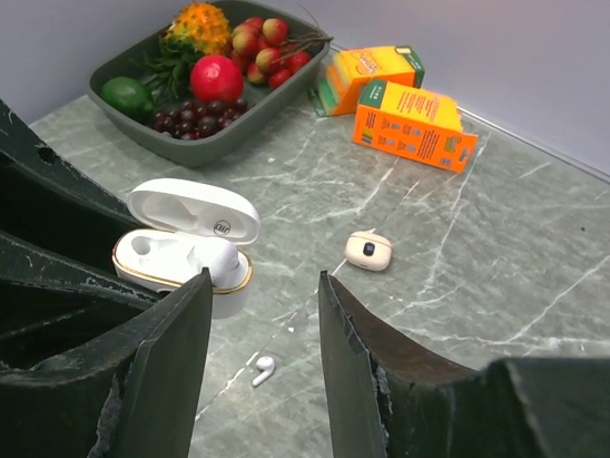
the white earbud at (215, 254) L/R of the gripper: left
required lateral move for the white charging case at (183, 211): left
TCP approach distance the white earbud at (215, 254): 0.016 m
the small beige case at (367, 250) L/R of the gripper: right
